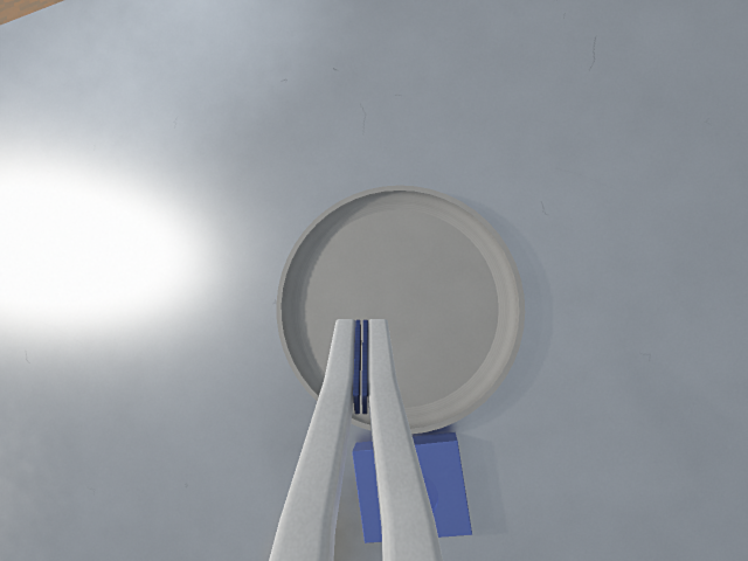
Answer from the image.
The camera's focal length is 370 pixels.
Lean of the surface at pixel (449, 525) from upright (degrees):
90
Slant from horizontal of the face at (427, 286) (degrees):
0
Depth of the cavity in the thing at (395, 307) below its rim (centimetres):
1.0
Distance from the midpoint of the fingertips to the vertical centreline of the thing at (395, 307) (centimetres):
0.7
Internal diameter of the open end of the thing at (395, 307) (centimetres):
15.1
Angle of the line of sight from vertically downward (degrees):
7
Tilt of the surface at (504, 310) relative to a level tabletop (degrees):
24
